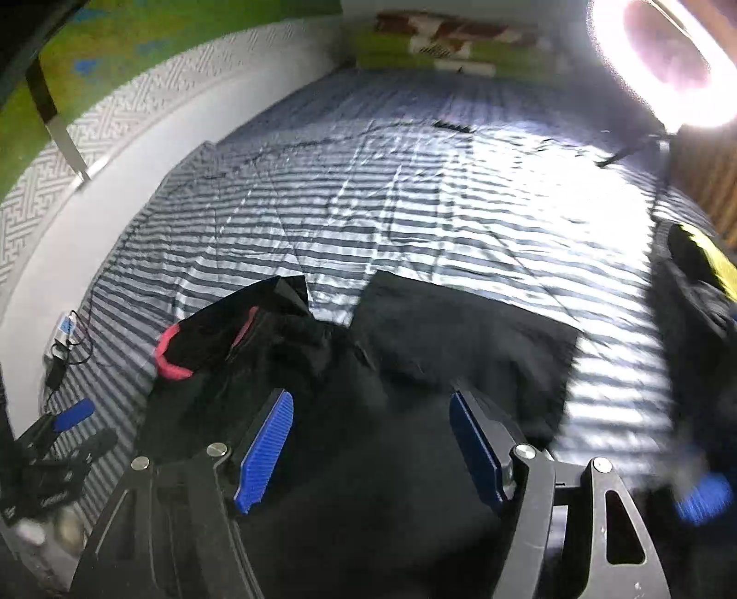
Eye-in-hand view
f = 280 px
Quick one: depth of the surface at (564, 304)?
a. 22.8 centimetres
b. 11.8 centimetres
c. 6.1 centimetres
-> a
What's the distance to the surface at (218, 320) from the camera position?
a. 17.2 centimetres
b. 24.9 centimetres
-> b
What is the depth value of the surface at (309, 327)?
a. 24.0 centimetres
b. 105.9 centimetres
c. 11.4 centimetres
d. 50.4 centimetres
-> a
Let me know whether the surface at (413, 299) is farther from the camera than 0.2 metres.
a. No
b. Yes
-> b
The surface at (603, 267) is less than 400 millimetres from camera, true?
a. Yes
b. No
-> a
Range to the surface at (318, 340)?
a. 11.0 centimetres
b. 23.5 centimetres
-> b
